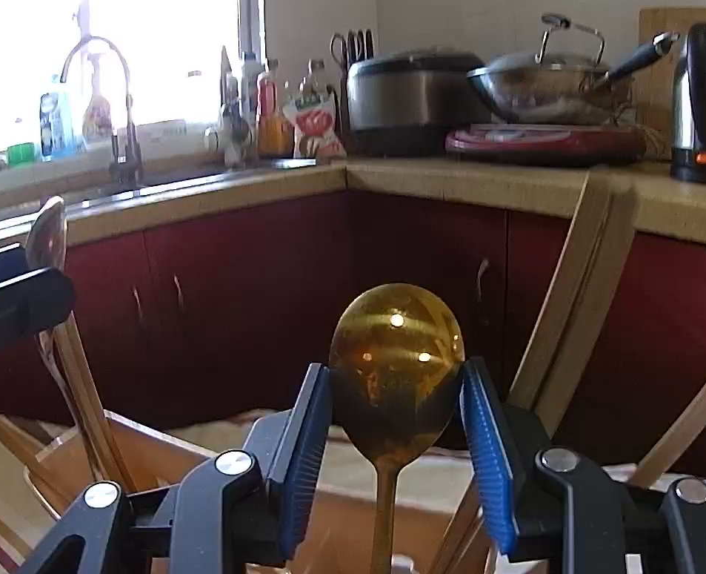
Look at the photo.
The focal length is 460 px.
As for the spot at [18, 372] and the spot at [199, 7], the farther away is the spot at [199, 7].
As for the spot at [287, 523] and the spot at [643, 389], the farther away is the spot at [643, 389].
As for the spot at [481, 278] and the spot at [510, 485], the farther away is the spot at [481, 278].
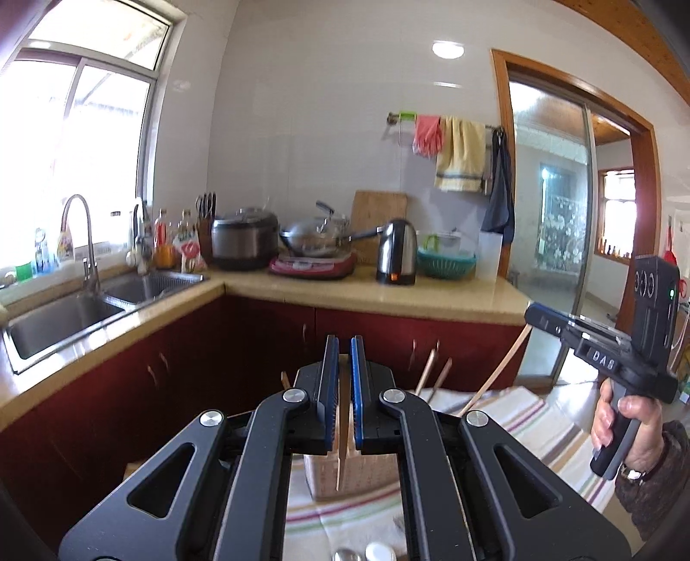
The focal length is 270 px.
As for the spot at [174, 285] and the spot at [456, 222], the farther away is the spot at [456, 222].
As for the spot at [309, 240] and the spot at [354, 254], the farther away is the spot at [354, 254].
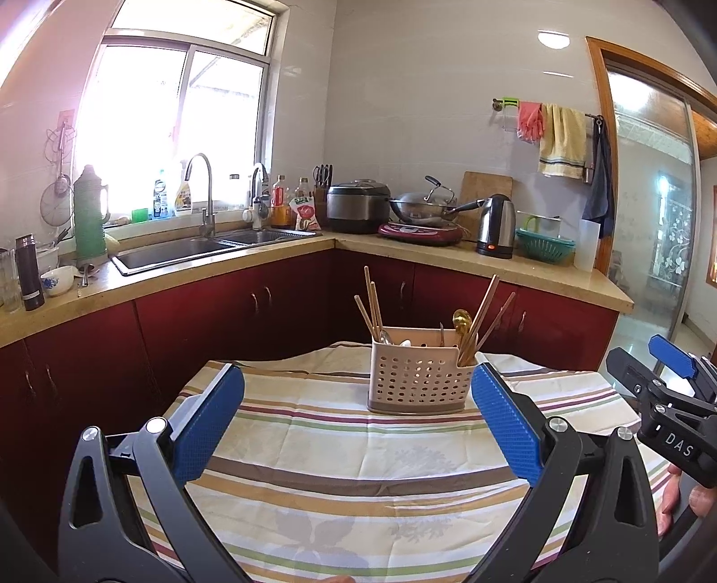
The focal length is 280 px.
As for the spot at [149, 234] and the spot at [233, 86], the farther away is the spot at [233, 86].
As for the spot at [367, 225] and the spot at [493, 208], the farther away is the spot at [367, 225].
